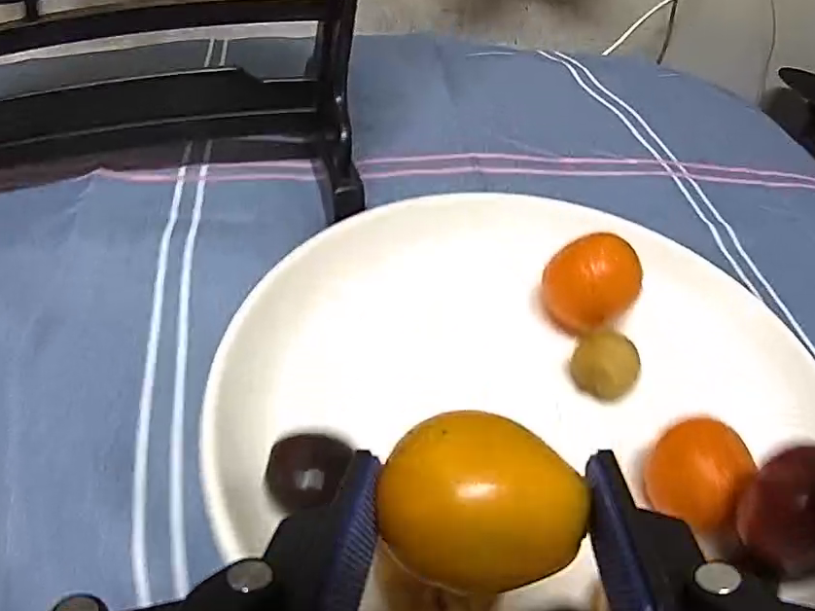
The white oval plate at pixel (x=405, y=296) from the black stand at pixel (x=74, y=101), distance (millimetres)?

Just about 218mm.

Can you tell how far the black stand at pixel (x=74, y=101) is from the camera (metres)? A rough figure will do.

Looks like 0.26m.

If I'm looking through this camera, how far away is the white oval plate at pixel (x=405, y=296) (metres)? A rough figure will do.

Depth: 0.26m.

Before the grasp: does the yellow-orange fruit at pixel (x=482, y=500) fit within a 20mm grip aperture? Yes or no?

no

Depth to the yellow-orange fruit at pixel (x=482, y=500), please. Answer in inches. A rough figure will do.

4in from the camera.

